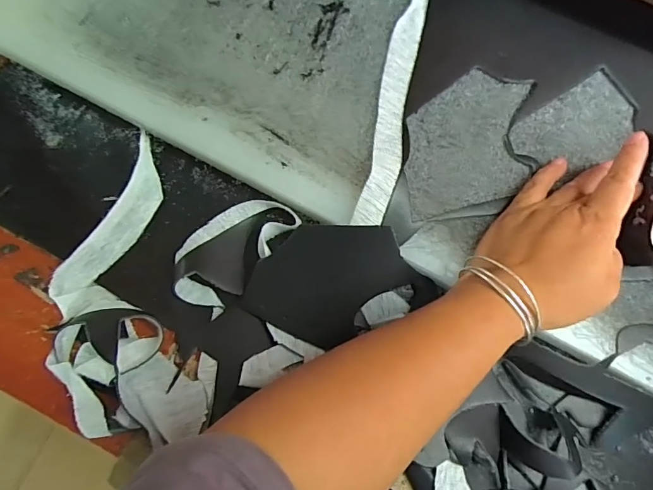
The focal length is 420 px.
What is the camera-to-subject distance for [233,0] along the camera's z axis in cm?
36.6

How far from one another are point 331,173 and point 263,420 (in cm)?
19.8

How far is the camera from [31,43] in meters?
0.36

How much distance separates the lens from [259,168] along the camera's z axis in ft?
1.14

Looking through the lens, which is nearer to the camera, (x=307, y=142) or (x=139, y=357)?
(x=139, y=357)

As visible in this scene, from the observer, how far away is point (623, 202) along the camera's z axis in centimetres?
27.6

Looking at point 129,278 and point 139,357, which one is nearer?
point 139,357

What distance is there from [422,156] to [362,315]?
13.9 centimetres

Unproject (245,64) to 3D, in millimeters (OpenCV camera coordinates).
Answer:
(-68, -152, 357)

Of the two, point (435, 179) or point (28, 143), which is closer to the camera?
point (435, 179)

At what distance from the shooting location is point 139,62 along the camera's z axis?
0.36m

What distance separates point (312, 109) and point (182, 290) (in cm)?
18.3

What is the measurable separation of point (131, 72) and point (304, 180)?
17.3 centimetres

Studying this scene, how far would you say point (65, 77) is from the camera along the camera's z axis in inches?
14.25

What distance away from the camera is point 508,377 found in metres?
0.35

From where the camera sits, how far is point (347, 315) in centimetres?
33.8

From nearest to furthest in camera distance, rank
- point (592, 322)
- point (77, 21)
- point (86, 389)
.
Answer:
point (86, 389)
point (592, 322)
point (77, 21)

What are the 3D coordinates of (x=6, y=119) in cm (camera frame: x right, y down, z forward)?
(-28.5, -11.2, 37.8)

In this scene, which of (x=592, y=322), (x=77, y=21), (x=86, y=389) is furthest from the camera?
(x=77, y=21)

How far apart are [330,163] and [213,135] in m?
0.10

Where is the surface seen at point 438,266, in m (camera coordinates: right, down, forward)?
(0.087, 0.017, 0.330)

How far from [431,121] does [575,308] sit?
7.00 inches

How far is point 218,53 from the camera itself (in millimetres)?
358
